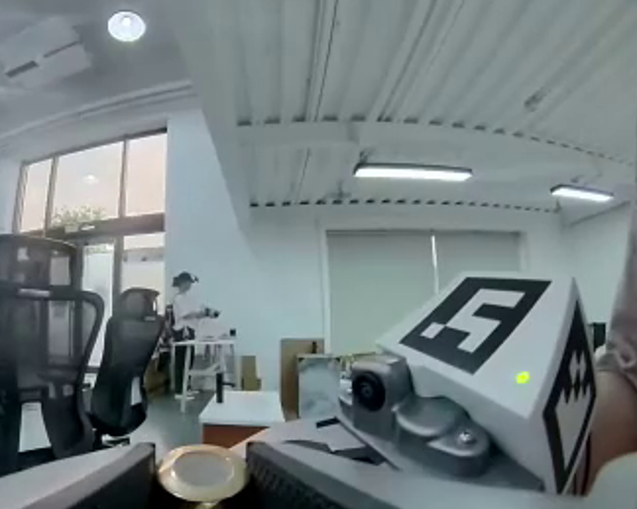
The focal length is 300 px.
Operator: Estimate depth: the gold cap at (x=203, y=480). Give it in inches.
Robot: Approximately 3in.
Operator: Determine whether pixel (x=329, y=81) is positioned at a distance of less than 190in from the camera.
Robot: Yes.
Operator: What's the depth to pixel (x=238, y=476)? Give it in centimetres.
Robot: Approximately 8cm.
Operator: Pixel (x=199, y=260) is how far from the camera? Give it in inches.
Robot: Approximately 160in.
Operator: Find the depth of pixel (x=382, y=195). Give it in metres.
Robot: Approximately 4.48m.
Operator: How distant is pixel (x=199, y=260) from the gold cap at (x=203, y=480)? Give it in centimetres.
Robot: Approximately 432cm.
